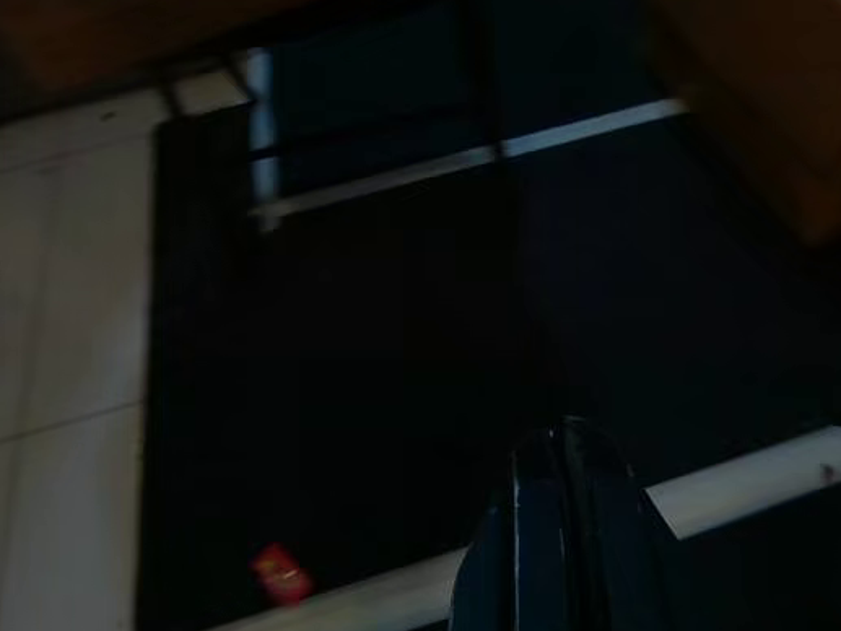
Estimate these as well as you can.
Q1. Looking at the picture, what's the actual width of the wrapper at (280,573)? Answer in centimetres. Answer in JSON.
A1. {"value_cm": 4.6}

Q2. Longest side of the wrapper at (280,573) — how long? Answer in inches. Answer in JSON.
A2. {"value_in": 2.9}

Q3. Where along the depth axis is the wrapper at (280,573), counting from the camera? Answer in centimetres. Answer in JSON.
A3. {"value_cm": 74.7}

